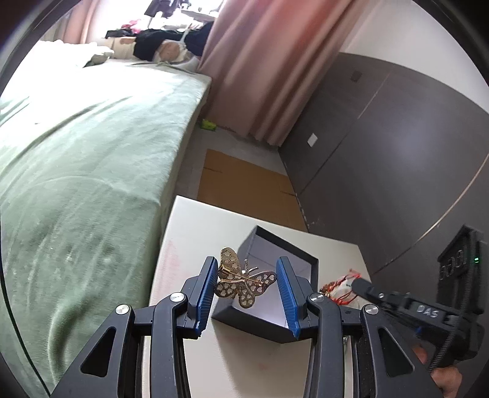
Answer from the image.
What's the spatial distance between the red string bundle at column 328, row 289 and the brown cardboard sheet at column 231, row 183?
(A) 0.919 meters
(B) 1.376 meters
A
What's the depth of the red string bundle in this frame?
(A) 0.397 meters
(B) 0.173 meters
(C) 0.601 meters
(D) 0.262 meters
D
